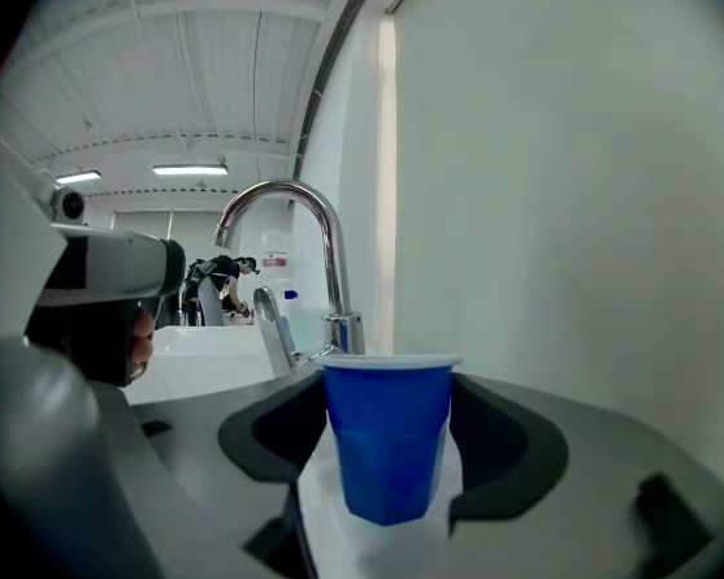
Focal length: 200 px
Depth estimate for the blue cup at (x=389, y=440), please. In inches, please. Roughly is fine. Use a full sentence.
In camera coordinates, the blue cup at (x=389, y=440) has a depth of 3 in.
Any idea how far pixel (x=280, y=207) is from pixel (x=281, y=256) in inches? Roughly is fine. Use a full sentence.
Taking depth into account, pixel (x=280, y=207) and pixel (x=281, y=256) are 128 in apart.
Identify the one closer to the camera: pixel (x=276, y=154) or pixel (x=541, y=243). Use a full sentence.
Of pixel (x=276, y=154) and pixel (x=541, y=243), the shallower in depth is pixel (x=541, y=243).
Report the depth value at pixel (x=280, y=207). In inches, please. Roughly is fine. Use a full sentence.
Seen from the camera, pixel (x=280, y=207) lies at a depth of 156 in.
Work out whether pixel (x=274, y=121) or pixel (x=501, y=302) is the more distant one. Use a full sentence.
Comparing pixel (x=501, y=302) and pixel (x=274, y=121), the more distant object is pixel (x=274, y=121).
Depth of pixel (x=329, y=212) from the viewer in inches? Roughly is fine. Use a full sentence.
The image puts pixel (x=329, y=212) at a depth of 8 in.
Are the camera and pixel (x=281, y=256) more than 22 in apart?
Yep
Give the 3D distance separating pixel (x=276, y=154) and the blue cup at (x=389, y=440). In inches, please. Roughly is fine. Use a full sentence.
The distance from pixel (x=276, y=154) to the blue cup at (x=389, y=440) is 125 in.
